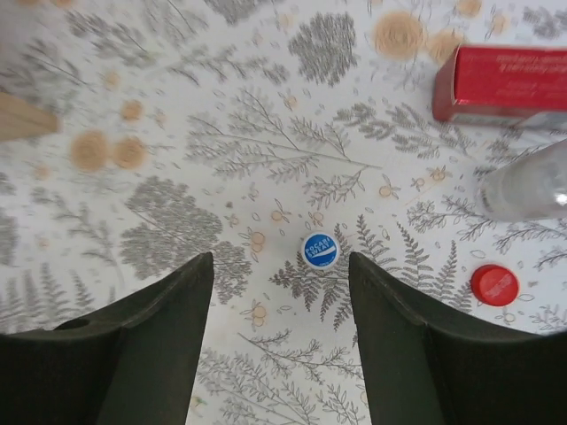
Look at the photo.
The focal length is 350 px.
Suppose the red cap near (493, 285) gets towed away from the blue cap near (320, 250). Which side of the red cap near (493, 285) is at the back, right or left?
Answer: Left.
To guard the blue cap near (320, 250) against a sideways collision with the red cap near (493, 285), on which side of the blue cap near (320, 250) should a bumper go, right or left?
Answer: Right.
